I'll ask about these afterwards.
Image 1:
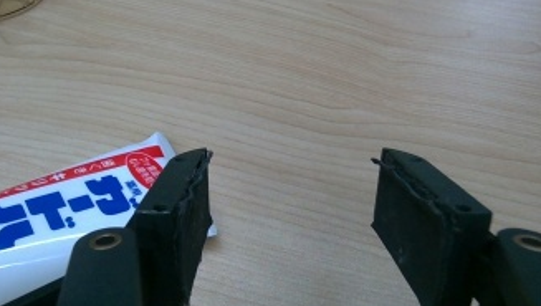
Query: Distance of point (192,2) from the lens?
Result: Approximately 25.8 centimeters
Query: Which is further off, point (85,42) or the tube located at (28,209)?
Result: Point (85,42)
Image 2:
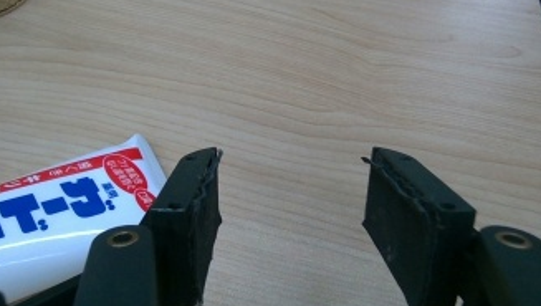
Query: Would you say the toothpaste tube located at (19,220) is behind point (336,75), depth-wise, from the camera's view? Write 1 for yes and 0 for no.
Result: 0
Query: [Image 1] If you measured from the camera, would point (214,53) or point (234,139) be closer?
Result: Point (234,139)
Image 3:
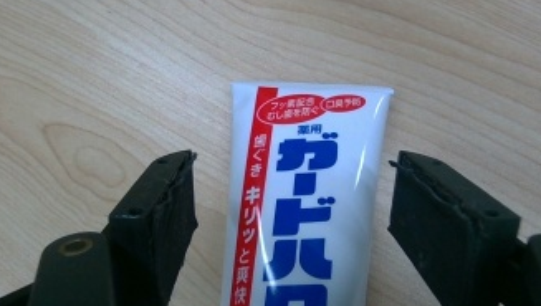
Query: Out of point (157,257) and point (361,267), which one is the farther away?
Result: Point (361,267)
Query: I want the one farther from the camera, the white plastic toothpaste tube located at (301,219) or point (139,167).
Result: Point (139,167)
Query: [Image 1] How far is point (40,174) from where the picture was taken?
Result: Approximately 17.0 centimeters
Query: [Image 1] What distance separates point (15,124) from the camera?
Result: Approximately 18.8 centimeters
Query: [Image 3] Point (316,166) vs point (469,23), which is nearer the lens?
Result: Point (316,166)
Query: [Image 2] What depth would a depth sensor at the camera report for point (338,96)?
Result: Approximately 20.6 centimeters
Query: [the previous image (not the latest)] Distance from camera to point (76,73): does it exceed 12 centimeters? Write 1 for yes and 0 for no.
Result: 1
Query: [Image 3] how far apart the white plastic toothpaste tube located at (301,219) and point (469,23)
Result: Approximately 11.0 centimeters
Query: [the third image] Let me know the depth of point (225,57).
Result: Approximately 15.4 centimeters
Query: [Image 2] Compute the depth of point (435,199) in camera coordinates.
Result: Approximately 7.5 centimeters
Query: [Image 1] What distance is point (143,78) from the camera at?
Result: Approximately 21.1 centimeters
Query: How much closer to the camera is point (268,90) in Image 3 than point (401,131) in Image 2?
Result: 5.8 centimeters
